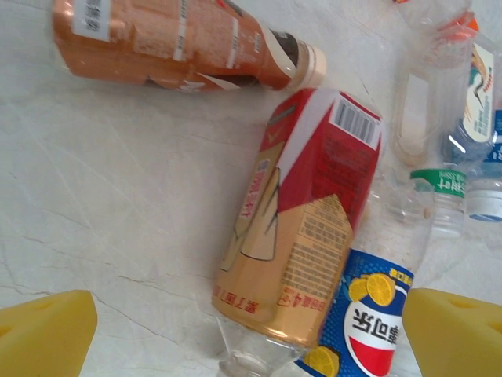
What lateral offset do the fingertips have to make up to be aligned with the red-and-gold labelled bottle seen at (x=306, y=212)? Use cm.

3.0 cm right

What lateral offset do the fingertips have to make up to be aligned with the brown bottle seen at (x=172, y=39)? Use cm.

3.6 cm left

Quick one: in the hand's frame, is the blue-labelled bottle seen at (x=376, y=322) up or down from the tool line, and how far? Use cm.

7.1 cm down

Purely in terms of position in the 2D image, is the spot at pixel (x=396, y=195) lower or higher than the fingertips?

higher

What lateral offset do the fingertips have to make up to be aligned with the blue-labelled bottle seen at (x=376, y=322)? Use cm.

7.3 cm right

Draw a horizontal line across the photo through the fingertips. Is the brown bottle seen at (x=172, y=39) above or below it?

above

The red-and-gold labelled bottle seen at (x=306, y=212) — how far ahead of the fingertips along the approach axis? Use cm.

6.7 cm

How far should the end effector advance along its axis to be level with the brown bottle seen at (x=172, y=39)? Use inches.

3.8 in

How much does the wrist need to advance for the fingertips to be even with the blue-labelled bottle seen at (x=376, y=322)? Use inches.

2.1 in

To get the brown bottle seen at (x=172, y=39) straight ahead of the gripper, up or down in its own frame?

up

